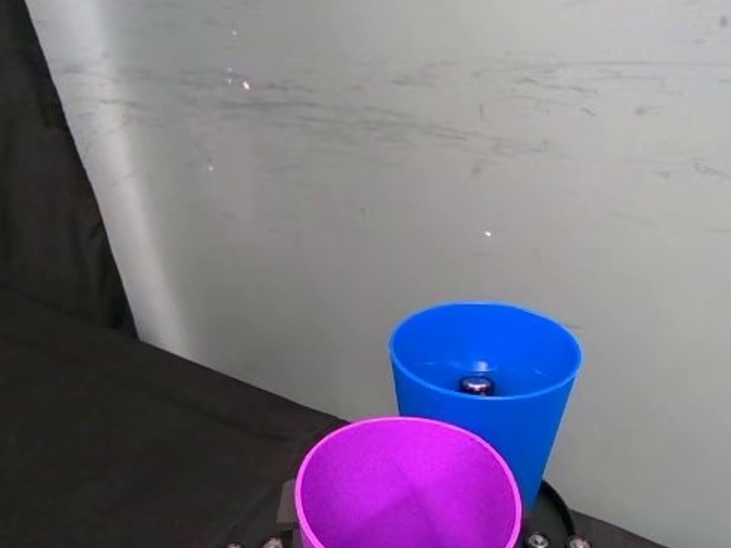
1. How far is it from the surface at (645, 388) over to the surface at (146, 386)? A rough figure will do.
My estimate is 20 inches.
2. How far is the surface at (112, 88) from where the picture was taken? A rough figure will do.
Looks like 34 inches.
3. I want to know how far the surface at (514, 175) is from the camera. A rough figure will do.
23 inches.
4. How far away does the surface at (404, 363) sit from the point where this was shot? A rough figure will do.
About 8 inches from the camera.
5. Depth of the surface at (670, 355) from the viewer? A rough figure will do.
That's 23 inches.
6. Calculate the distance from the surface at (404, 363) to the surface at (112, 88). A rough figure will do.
32 inches or so.
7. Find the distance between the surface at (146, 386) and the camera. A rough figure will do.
The surface at (146, 386) sits about 19 inches away.
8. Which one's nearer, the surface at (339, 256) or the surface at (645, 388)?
The surface at (645, 388), by the look of it.
